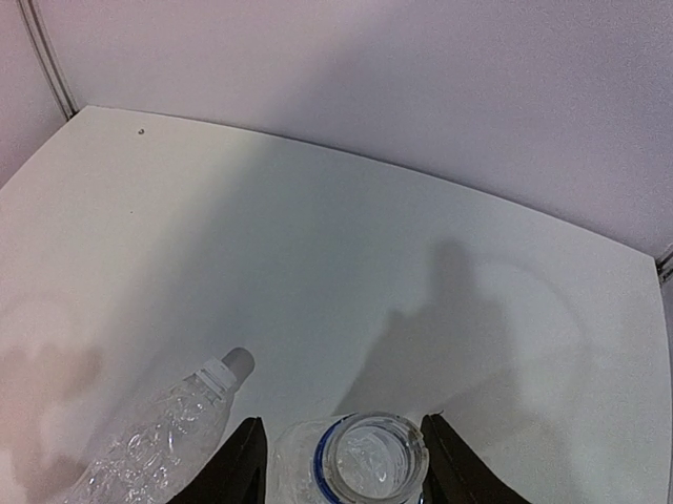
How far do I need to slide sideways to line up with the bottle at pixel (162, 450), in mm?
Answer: left 159 mm
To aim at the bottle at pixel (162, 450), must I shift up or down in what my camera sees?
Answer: down
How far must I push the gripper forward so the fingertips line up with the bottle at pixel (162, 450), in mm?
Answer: 101 mm
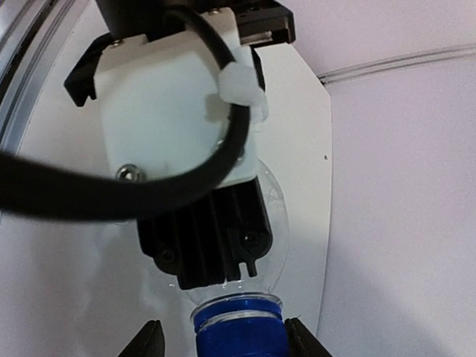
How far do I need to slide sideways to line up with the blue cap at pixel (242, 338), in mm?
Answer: right 5 mm
